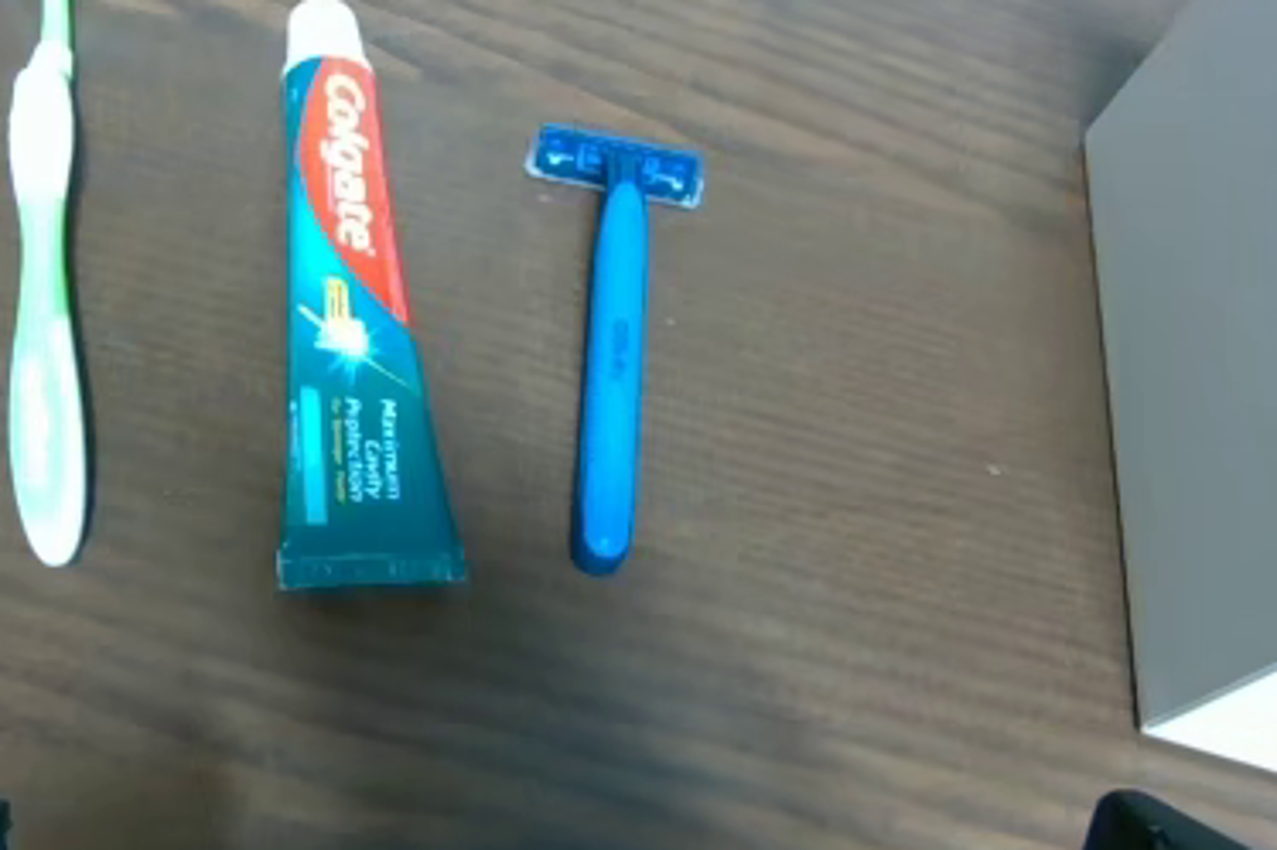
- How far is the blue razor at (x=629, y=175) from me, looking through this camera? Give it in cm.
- Approximately 26.6 cm.
